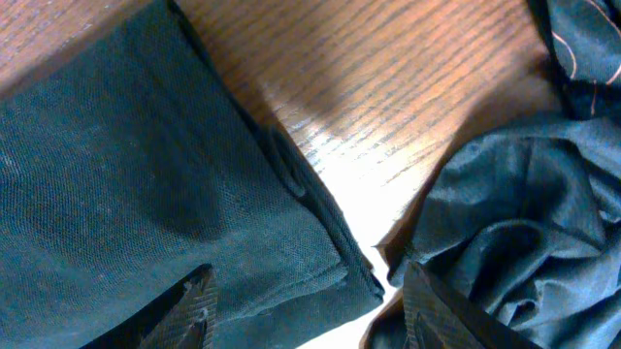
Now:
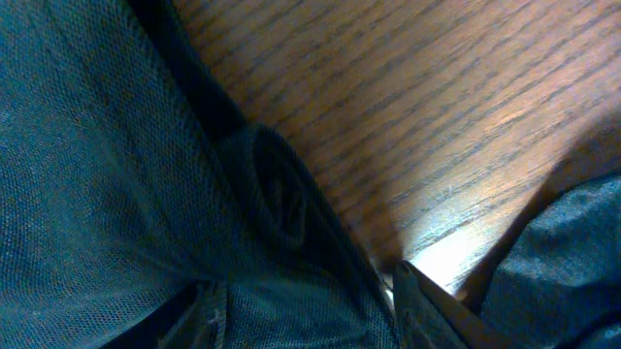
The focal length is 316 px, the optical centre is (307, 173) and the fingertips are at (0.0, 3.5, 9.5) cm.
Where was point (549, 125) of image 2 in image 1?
[454, 102]
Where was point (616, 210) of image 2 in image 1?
[494, 154]
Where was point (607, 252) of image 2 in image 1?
[490, 181]
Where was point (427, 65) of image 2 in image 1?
[378, 65]
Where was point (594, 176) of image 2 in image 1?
[481, 133]
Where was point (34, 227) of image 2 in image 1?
[101, 210]
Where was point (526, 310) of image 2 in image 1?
[444, 221]
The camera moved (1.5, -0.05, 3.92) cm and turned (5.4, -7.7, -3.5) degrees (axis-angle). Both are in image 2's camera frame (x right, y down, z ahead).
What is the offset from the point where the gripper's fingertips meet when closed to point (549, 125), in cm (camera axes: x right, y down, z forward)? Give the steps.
In image 1: (454, 102)
Lens distortion: small
Corrected for the turn = (454, 102) rotated by (-5.4, 7.7, 3.5) degrees = (510, 139)
Parallax in x = 510 - 549 = -39 px
Pixels from centre = 510 - 307 = 203 px
Depth = (focal length * move right - pixels from centre * move ahead) / parallax = (316 * 1.5 - 203 * 3.92) / (-39) = (474 - 795.76) / (-39) = -321.76 / (-39) = 8.3 cm
Right of the camera = (x - centre x) * depth / focal length = (549 - 307) * 8.3 / 316 = 6.4 cm
Down from the camera = (y - centre y) * depth / focal length = (125 - 173) * 8.3 / 316 = -1.3 cm
From the fingertips = (right, down, depth) - fingertips = (6.4, -1.3, 8.3) - (0.0, 3.5, 9.5) = (6.4, -4.8, -1.2) cm
Between the fingers? no
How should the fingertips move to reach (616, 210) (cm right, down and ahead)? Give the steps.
In image 1: (494, 154)
Lens distortion: small
Corrected for the turn = (494, 154) rotated by (-5.4, 7.7, 3.5) degrees = (557, 197)
Parallax in x = 557 - 616 = -59 px
Pixels from centre = 557 - 307 = 250 px
Depth = (focal length * move right - pixels from centre * move ahead) / parallax = (316 * 1.5 - 250 * 3.92) / (-59) = (474 - 980) / (-59) = -506 / (-59) = 8.6 cm
Right of the camera = (x - centre x) * depth / focal length = (616 - 307) * 8.6 / 316 = 8.4 cm
Down from the camera = (y - centre y) * depth / focal length = (210 - 173) * 8.6 / 316 = 1.0 cm
From the fingertips = (right, down, depth) - fingertips = (8.4, 1.0, 8.6) - (0.0, 3.5, 9.5) = (8.4, -2.5, -0.9) cm
Between the fingers? no
